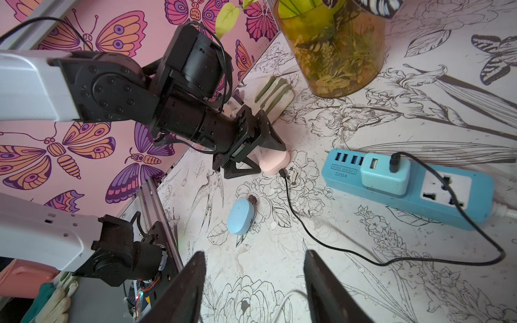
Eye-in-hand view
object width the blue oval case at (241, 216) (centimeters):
4
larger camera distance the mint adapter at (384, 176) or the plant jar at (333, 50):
plant jar
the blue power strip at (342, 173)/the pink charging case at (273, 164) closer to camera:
blue power strip
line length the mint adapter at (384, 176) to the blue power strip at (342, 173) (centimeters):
7
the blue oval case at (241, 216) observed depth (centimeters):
31
